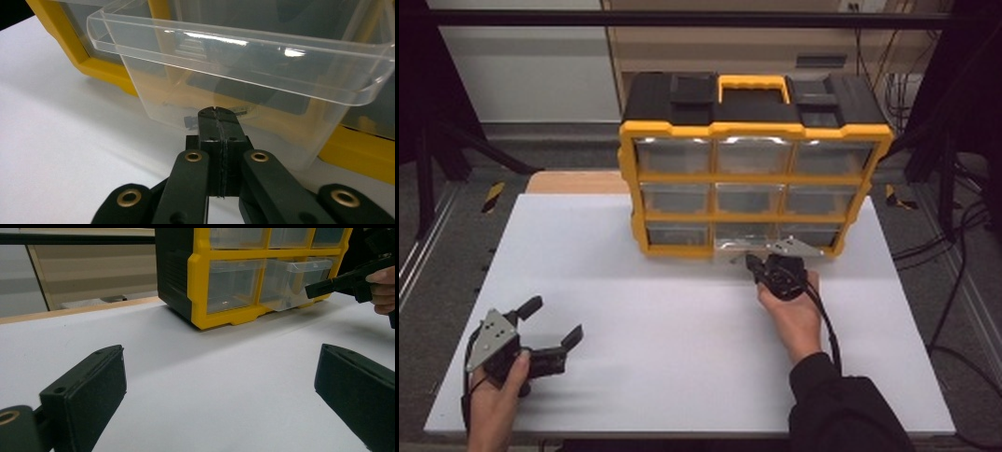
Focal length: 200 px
Operator: Checking: how far is the drawer located at (294, 279) from my camera right now?
Robot: About 0.33 m from the camera.
Operator: Checking: how far is the surface at (263, 355) from my camera right now?
Robot: About 0.28 m from the camera.
Operator: Checking: how far is the surface at (130, 354) from my camera right now?
Robot: About 0.26 m from the camera.
Operator: Checking: how far is the surface at (331, 249) from my camera right now?
Robot: About 0.42 m from the camera.
Operator: Checking: how far is the surface at (266, 282) from my camera right now?
Robot: About 0.35 m from the camera.
